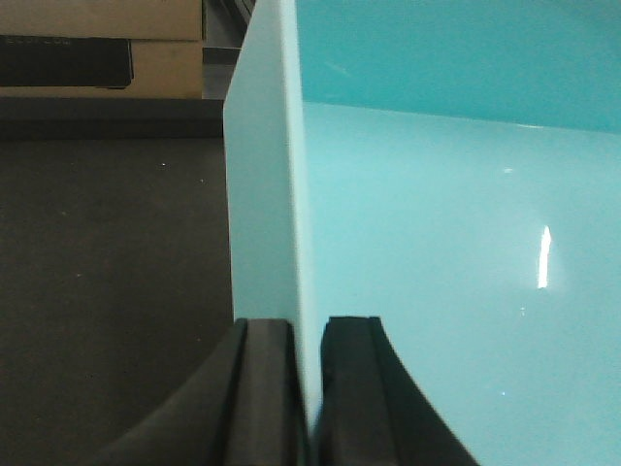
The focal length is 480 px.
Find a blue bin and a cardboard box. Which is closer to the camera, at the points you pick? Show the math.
Blue bin: pixel (423, 149), depth ≈ 24.0 cm
Cardboard box: pixel (117, 68), depth ≈ 71.6 cm
Comparison: 24.0 < 71.6
Closer to the camera: blue bin
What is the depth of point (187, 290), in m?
0.589
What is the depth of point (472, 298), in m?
0.230
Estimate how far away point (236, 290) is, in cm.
18.9
